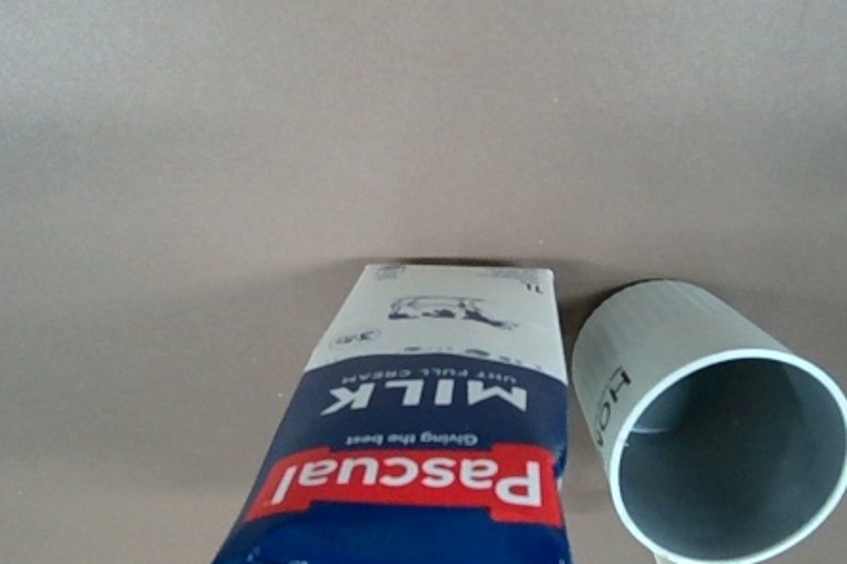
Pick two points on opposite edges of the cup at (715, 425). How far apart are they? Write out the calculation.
Real size ≈ 11.7 cm
Edges: (639, 284), (782, 549)
Size in pixels = √((782 − 639)² + (549 − 284)²) = 301 px
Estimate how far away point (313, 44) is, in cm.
29.0
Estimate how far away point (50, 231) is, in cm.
31.4
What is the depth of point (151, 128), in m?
0.300
